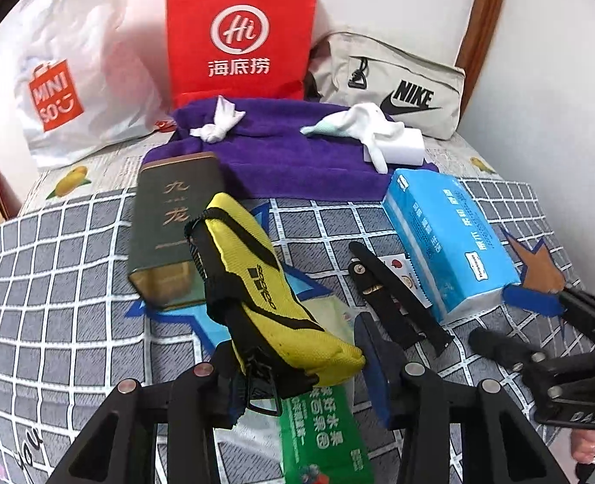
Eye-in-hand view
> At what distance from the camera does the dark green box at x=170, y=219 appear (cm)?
17.2
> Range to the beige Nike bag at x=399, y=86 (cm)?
39.5
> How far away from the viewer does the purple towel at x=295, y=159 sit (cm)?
32.7
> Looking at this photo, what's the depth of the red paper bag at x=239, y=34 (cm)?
30.3
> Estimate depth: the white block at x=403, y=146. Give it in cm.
30.8
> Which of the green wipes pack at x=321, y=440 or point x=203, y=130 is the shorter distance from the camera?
green wipes pack at x=321, y=440
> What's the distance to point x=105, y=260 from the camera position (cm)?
20.2
